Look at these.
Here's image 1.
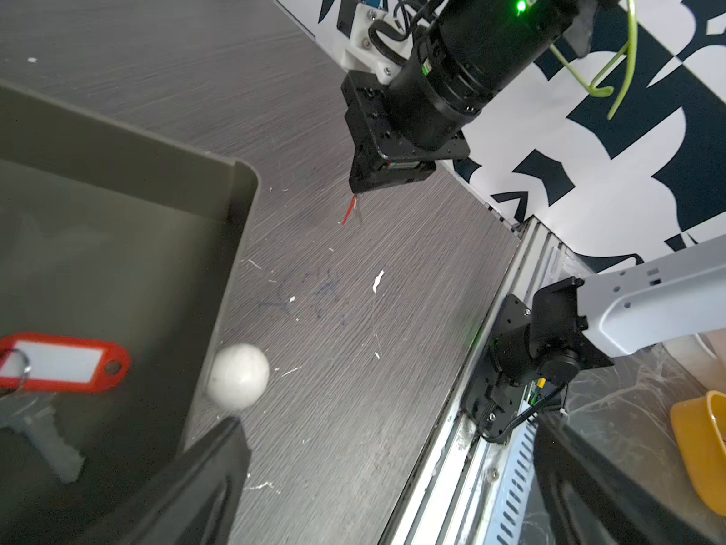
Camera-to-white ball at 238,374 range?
5.5 in

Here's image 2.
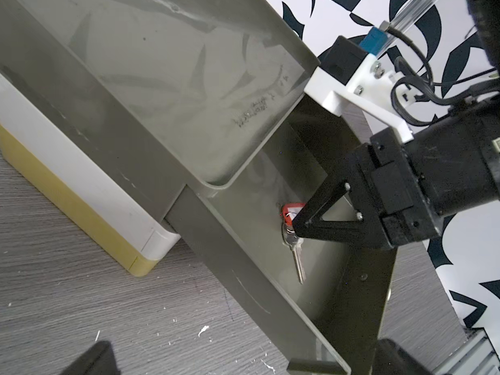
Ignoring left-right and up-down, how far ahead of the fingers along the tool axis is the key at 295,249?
5.6 in

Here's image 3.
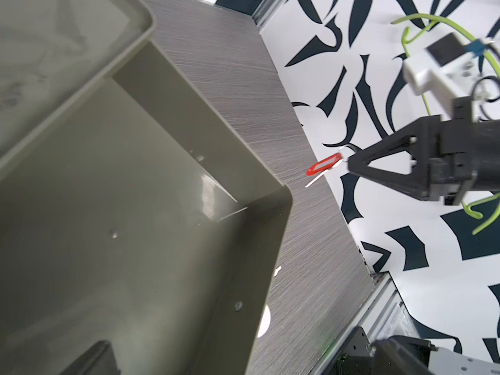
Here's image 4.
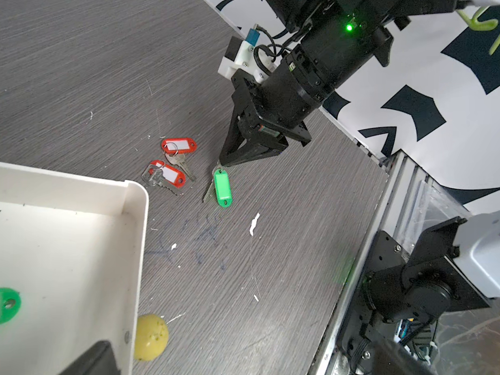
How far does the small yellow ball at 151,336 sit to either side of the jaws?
Left by 2.3 in

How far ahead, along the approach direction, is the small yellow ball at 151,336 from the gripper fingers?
2.4 in

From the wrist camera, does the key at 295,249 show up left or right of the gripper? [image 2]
Right

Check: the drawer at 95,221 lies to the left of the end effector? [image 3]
Yep

